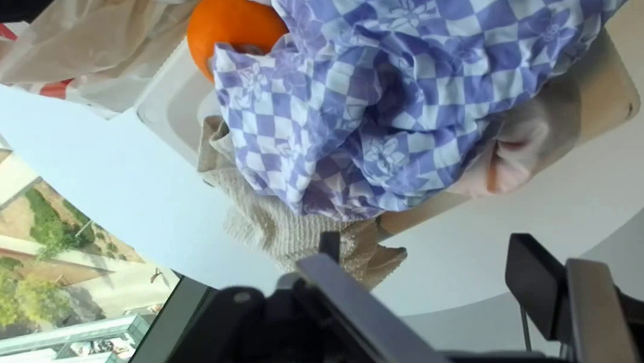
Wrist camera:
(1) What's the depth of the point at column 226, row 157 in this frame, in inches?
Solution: Its depth is about 14.8 in.
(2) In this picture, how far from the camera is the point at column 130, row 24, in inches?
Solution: It's about 17.0 in away.
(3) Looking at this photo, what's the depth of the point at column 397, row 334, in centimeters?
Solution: Roughly 8.8 cm.
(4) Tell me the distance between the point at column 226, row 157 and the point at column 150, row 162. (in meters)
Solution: 0.364 m or so.
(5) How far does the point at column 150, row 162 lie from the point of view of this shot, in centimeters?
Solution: The point at column 150, row 162 sits about 68.9 cm away.
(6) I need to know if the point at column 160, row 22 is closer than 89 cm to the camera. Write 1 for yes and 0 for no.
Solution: 1
